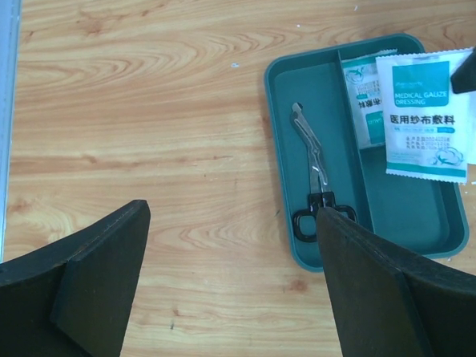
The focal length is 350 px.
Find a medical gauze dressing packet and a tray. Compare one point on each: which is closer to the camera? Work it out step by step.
Medical gauze dressing packet: at (423, 109), depth ≈ 24.3 cm
Tray: at (421, 222), depth ≈ 33.2 cm
Compare the depths: 24.3 < 33.2
Closer: medical gauze dressing packet
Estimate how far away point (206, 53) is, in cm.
40.0
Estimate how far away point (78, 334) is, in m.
0.085
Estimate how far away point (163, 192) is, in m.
0.384
